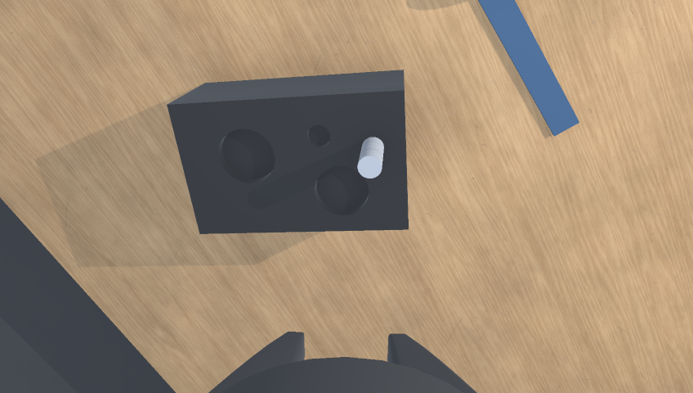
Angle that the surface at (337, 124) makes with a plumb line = 90°
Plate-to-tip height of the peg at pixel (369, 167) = 3 cm
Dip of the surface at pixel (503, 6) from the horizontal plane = 0°
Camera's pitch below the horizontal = 63°
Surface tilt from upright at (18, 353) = 0°
